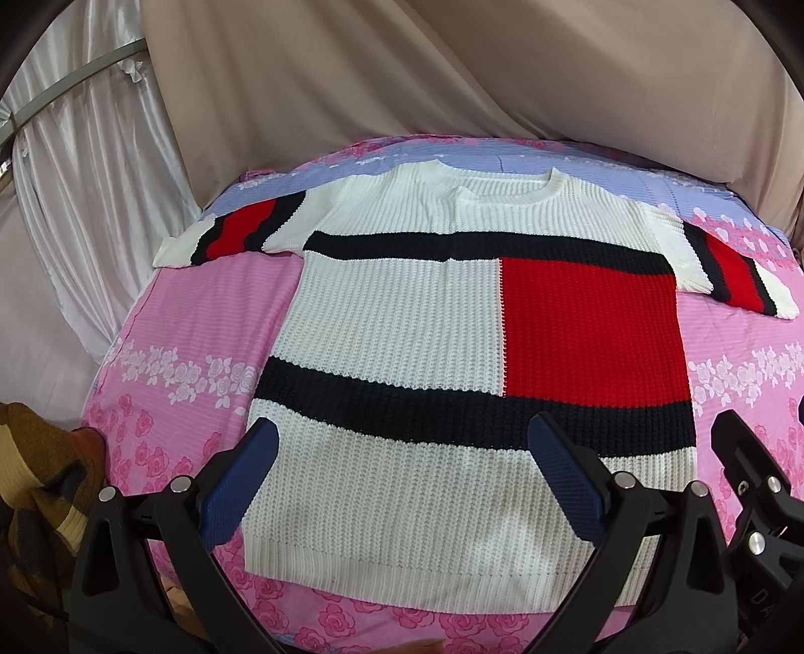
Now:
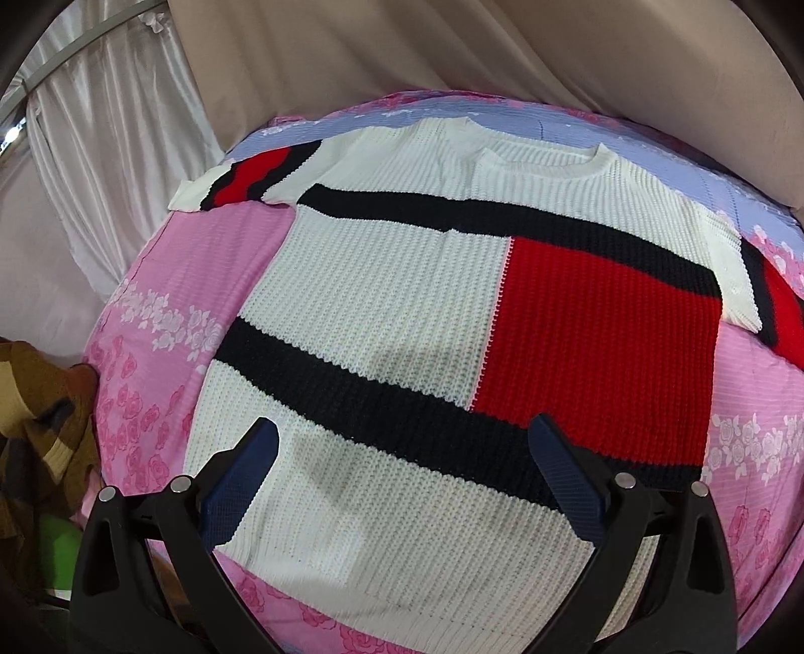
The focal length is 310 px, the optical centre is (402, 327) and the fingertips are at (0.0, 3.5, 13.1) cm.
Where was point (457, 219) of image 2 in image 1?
[451, 250]
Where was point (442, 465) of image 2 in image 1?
[493, 443]
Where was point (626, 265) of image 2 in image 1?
[592, 265]
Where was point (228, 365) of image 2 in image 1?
[272, 401]
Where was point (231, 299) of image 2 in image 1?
[259, 342]
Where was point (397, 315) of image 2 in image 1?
[423, 334]
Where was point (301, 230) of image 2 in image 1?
[314, 274]
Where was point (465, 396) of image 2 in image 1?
[496, 386]
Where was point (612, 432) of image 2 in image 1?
[613, 389]
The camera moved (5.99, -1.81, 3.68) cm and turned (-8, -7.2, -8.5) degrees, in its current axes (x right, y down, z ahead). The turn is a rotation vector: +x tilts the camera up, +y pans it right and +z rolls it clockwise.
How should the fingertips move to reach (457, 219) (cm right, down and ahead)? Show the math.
In image 1: (451, 250)
Lens distortion: small
With the camera's turn undone = (451, 250) rotated by (8, 7.2, 8.5) degrees = (510, 211)
Parallax in x = 510 - 457 = 53 px
Pixels from centre = 510 - 402 = 108 px
Depth = (focal length * move right - pixels from centre * move ahead) / parallax = (310 * 5.99 - 108 * 3.68) / 53 = (1856.9 - 397.44) / 53 = 1459.46 / 53 = 27.5 cm
Right of the camera: about 5.2 cm
Down from the camera: about -10.2 cm
Offset = (right, down, depth) - fingertips = (5.2, -10.2, 27.5) - (0.0, 3.5, 13.1) = (5.2, -13.7, 14.4) cm
Is that point where the fingertips would close? no
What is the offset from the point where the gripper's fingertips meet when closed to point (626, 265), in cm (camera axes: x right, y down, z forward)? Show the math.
In image 1: (592, 265)
Lens distortion: too large to triangulate
Depth: about 22.0 cm
Right of the camera: about 20.2 cm
Down from the camera: about -5.5 cm
Offset = (right, down, depth) - fingertips = (20.2, -5.5, 22.0) - (0.0, 3.5, 13.1) = (20.2, -9.0, 8.9) cm
Is that point where the fingertips would close? no
